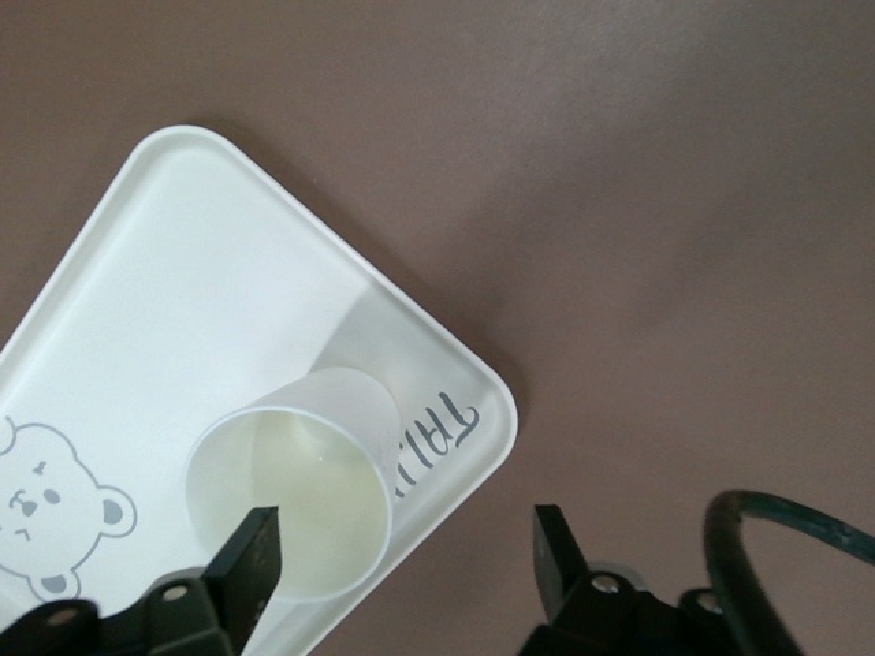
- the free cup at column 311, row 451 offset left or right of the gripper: 5.5 centimetres left
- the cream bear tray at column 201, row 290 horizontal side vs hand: Left
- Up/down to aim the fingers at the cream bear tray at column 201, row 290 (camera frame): Up
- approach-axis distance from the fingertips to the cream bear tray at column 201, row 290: 10.3 centimetres
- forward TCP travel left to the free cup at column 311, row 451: 10.8 centimetres
